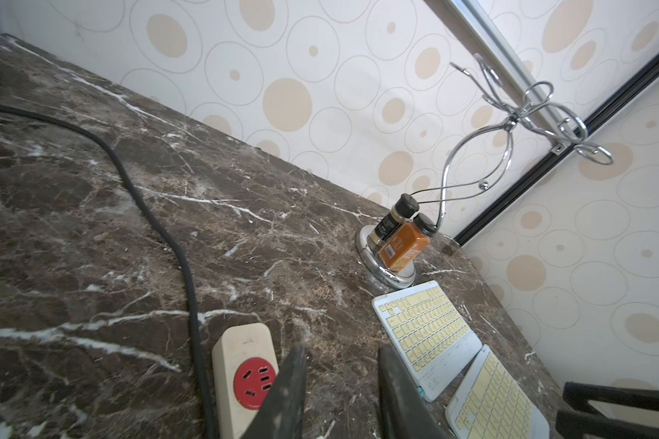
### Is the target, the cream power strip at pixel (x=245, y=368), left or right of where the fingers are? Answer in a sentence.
The cream power strip at pixel (x=245, y=368) lies to the gripper's left.

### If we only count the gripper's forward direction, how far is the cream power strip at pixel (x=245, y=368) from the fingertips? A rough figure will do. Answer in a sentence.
Depth-wise, along the approach, the cream power strip at pixel (x=245, y=368) lies in front of the fingers by 0.07 m.

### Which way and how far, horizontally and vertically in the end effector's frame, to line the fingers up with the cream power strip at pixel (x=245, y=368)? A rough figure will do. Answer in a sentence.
Aligning the claw with the cream power strip at pixel (x=245, y=368) in the gripper's frame takes 0.08 m left and 0.11 m down.

